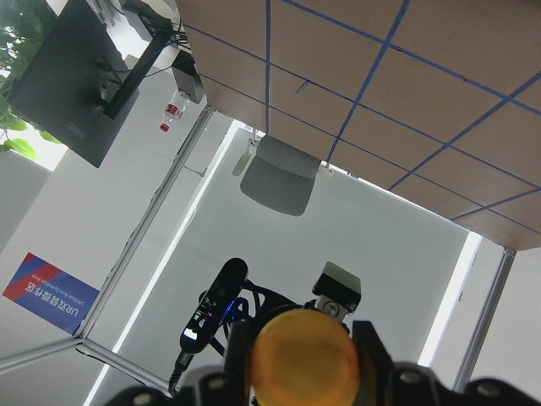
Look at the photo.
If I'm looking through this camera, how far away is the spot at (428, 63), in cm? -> 72.0
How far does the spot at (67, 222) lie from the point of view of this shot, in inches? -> 111.5
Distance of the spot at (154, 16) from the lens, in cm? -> 116.9
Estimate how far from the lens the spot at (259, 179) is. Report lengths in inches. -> 91.3
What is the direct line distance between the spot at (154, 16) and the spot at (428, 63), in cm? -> 83.5
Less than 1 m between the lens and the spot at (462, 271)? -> No.
